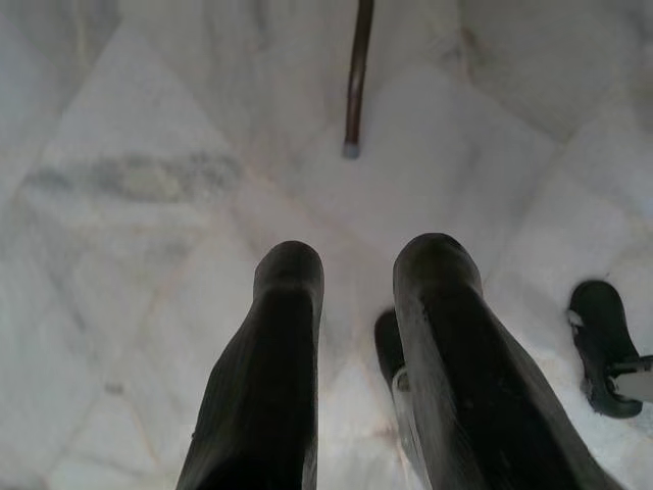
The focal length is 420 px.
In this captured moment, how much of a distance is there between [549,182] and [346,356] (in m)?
0.386

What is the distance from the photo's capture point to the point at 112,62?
66.0 centimetres

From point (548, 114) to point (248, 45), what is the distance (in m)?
0.454

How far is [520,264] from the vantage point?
0.598m

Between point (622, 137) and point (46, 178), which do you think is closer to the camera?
point (622, 137)

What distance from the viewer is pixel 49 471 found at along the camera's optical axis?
67.0 cm

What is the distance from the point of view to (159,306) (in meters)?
0.651

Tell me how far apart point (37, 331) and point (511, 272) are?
745mm

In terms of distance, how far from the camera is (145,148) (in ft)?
2.136

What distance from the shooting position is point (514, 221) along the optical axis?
59.7 centimetres

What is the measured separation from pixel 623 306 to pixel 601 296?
0.036 metres

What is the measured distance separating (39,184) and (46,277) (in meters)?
0.150

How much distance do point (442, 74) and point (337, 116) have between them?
0.165m

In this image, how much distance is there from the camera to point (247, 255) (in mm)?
636

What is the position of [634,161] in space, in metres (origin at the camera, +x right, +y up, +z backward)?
(0.422, 0.112, -0.579)

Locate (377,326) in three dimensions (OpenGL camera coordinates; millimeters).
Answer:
(68, -123, -618)

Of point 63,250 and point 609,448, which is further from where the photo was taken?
point 63,250

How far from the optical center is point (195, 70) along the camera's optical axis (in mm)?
645

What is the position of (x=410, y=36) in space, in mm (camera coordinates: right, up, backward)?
(117, 304, -612)

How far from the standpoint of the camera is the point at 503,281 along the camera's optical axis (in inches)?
23.66
